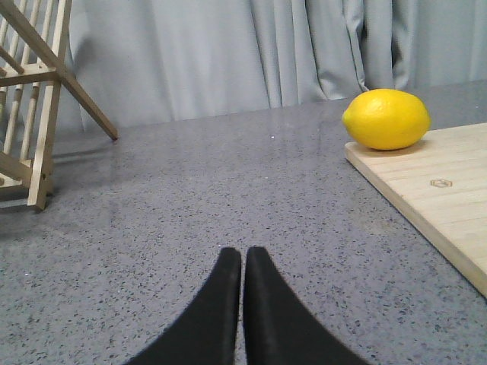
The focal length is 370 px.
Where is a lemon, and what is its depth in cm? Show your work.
Position in the image: (384, 118)
Endpoints: (342, 119), (430, 119)
Size in the image = 430 - 342 = 88 px
Physical size ~ 8.7 cm
Distance = focal length * physical size / size in the image = 370 * 8.7 / 88 = 36.6 cm
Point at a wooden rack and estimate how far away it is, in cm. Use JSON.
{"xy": [36, 65], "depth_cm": 47.8}
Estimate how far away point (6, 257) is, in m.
0.338
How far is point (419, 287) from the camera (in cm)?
23.6
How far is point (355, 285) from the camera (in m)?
0.245
